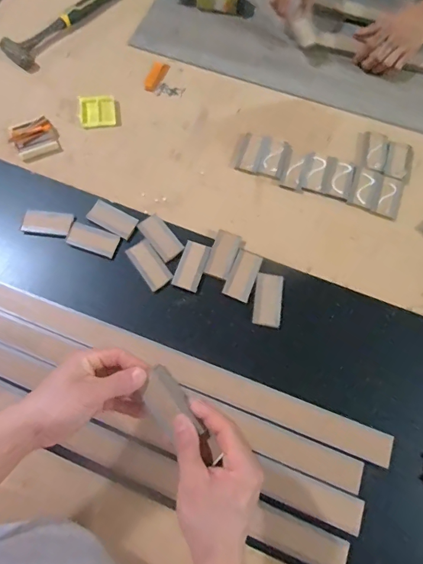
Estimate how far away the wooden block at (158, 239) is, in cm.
61.5
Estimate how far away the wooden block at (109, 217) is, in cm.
62.5
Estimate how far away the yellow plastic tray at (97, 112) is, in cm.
70.9
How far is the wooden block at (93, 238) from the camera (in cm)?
61.6
